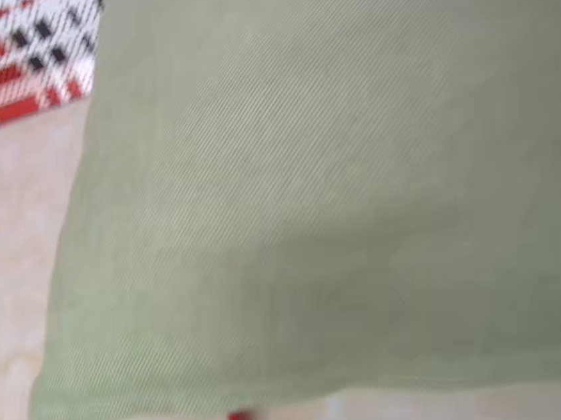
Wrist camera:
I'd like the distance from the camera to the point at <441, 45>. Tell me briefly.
The point at <441, 45> has a depth from the camera of 10.3 in.
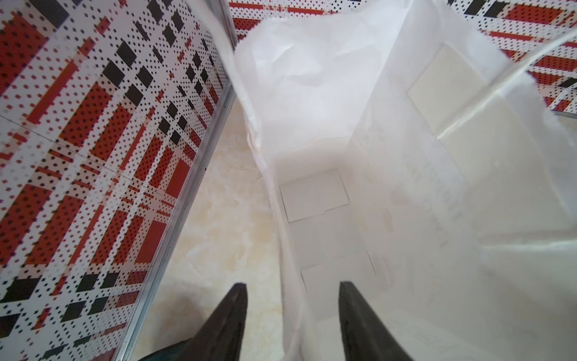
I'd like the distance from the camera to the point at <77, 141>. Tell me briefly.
The point at <77, 141> has a depth from the camera of 8.6 in.
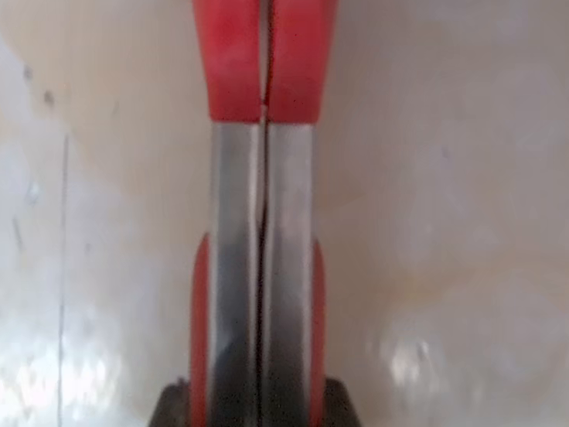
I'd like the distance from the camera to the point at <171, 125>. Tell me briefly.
The point at <171, 125> has a depth from the camera of 3.7 in.
